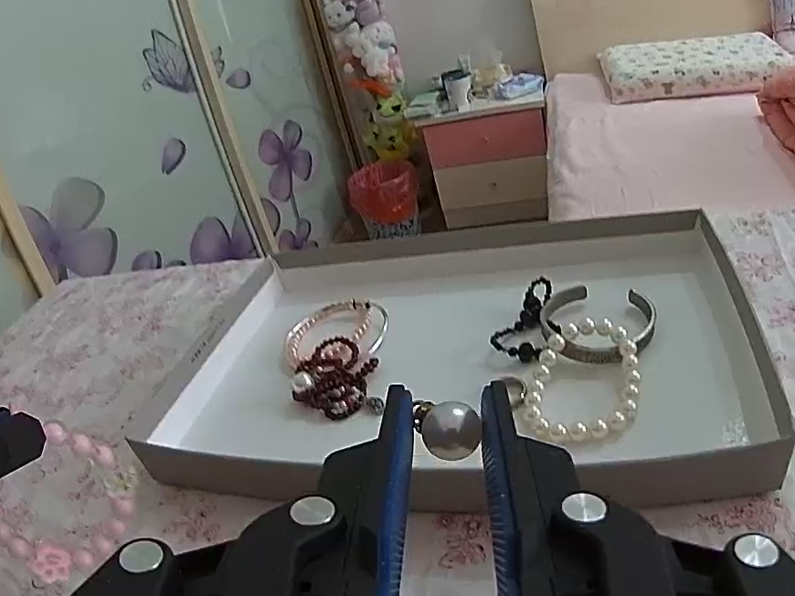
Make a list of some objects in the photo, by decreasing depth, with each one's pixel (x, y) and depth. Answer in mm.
- red trash bin: [384, 194]; 2023 mm
- pink white nightstand: [488, 159]; 2011 mm
- black bead bracelet: [539, 291]; 362 mm
- silver cuff bracelet: [609, 354]; 287 mm
- white pearl bracelet: [624, 416]; 252 mm
- gray white tray: [714, 420]; 239 mm

